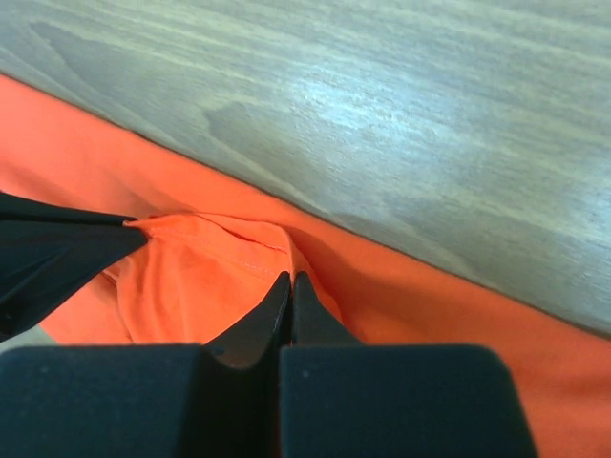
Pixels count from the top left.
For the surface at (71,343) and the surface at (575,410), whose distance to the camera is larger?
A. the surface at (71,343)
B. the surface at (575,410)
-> A
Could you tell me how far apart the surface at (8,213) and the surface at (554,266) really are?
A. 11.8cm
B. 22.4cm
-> B
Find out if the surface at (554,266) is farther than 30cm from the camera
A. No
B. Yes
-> A
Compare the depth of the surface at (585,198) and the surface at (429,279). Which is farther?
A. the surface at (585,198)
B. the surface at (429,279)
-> B
